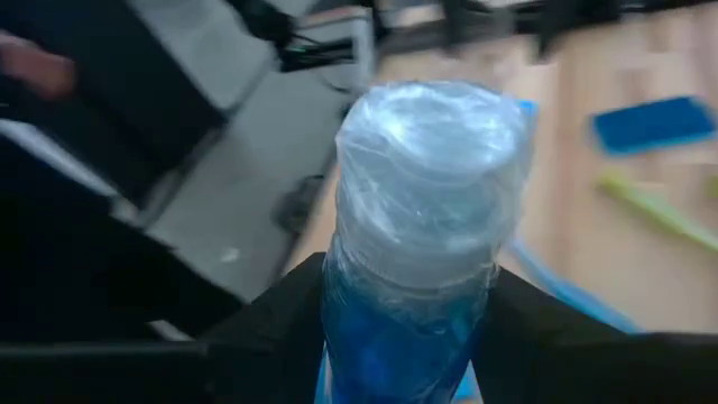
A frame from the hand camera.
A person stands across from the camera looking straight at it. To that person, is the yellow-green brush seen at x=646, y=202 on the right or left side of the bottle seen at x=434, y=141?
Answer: Left
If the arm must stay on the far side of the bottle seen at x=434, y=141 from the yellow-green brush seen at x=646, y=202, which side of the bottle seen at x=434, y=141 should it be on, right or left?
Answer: Left
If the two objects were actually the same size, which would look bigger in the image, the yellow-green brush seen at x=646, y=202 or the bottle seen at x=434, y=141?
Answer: The bottle
